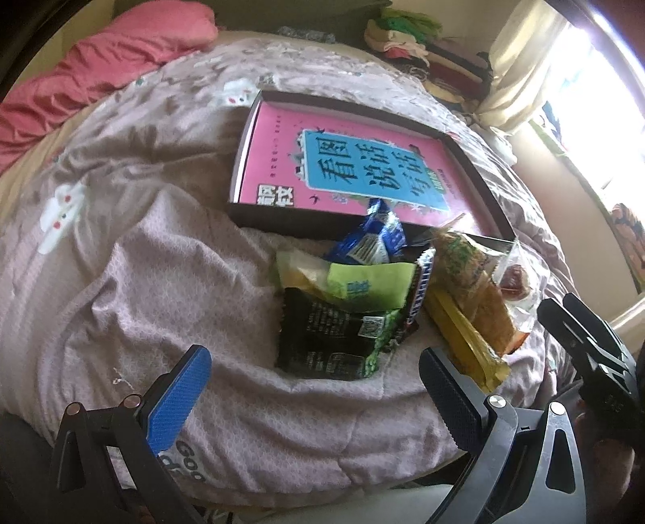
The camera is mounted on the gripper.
Depth estimate for the shallow dark box at pixel (x=478, y=184), please. Write numbers in words. Twenty-seven centimetres.
So how far is the pink book at pixel (x=355, y=161) from the blue wrapper at pixel (x=375, y=238)? Write numbers in words. Fifteen centimetres.
The surface at (x=264, y=418) is how far from the yellow bar at pixel (x=464, y=339)? Write numbers in words. Fifteen centimetres.
Give me the range from the camera to the pink book at pixel (x=355, y=161). Write numbers in words. Twenty-five centimetres.
Range to the blue wrapper at pixel (x=375, y=238)? Write numbers in words. Fourteen centimetres.
Work out how far the yellow bar at pixel (x=464, y=339) is from the camera's viewpoint. Write numbers in words. Sixteen centimetres.
